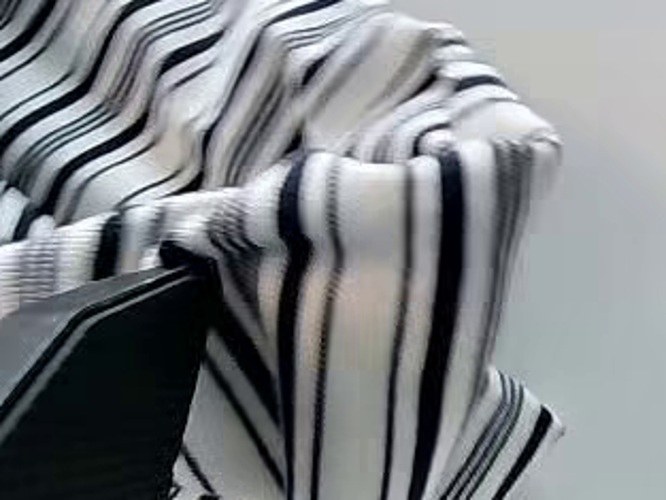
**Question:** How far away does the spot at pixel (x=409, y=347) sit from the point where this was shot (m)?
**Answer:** 0.091 meters.

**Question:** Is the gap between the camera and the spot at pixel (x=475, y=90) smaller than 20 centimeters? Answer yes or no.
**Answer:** Yes.

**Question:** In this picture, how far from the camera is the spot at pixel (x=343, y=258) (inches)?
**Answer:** 3.5 inches.

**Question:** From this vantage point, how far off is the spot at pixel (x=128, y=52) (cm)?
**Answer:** 15.1 centimeters.

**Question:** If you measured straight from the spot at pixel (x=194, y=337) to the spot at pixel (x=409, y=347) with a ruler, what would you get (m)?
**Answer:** 0.030 meters.

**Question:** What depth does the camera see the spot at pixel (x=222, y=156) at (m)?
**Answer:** 0.141 meters.

